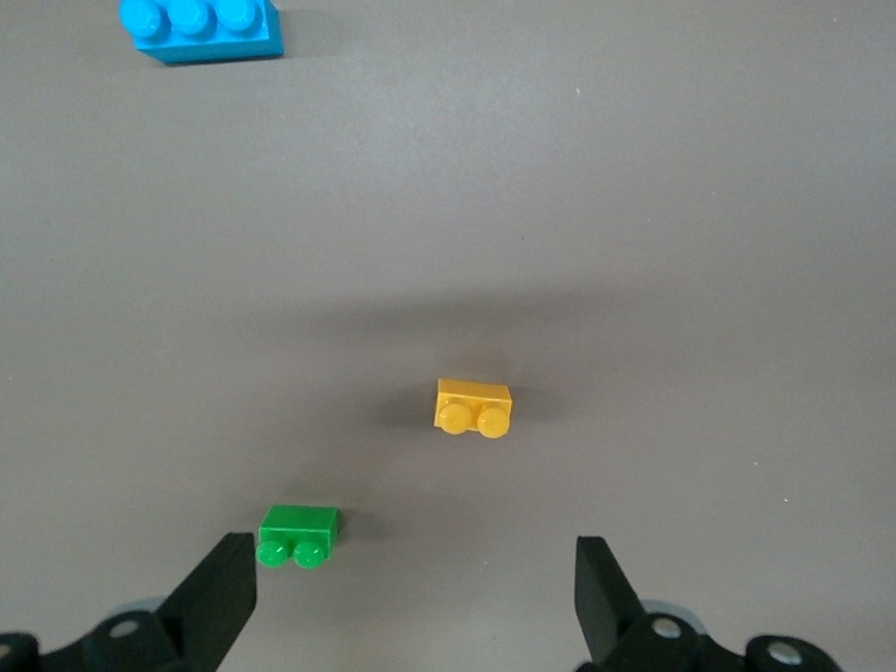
Between the blue brick located at column 178, row 31 and the yellow block located at column 478, row 406, the distance is 0.351 m.
Between the blue brick located at column 178, row 31 and the green brick located at column 300, row 532, the greater distance from the camera belongs to the green brick.
The estimate for the length of the yellow block located at column 478, row 406 is 0.062 m.
Measured from the camera, the yellow block located at column 478, row 406 is 0.451 m away.
